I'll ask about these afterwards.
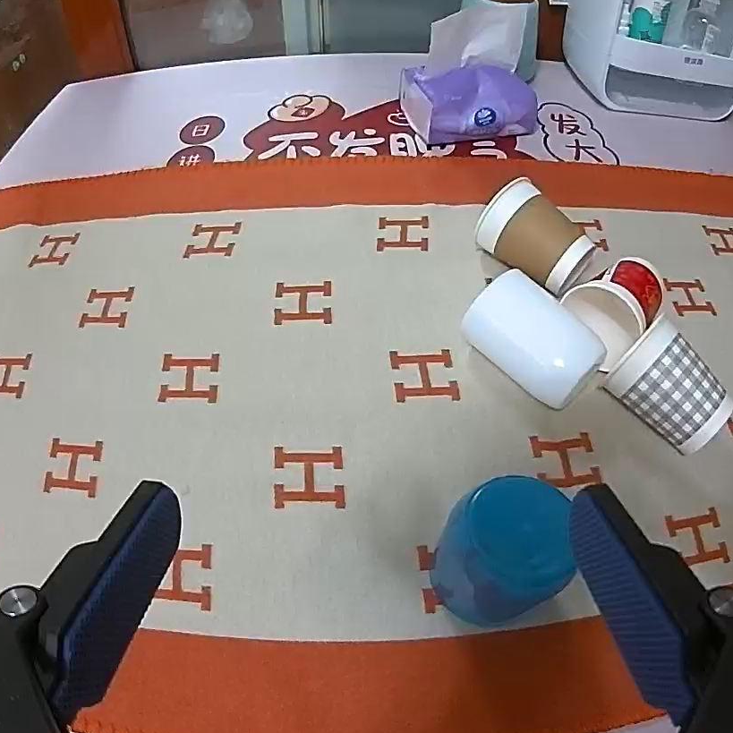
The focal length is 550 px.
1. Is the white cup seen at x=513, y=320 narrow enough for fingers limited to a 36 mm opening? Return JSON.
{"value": false}
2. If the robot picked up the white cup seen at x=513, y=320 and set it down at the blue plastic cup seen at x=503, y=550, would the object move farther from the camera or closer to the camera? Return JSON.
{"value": "closer"}
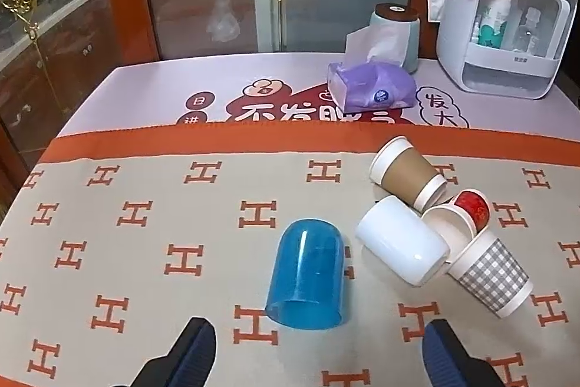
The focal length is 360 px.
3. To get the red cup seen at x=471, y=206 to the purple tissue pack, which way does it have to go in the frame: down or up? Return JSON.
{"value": "up"}
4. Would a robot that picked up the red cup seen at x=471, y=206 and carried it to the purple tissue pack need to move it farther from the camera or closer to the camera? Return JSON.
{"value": "farther"}
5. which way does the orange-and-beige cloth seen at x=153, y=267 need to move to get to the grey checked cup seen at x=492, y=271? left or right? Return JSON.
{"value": "right"}
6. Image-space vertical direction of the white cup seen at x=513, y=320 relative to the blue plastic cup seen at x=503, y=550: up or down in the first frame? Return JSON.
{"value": "up"}
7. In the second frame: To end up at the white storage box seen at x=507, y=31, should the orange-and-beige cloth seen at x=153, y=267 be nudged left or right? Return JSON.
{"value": "right"}
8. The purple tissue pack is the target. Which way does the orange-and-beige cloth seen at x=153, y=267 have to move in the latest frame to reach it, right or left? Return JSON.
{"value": "right"}
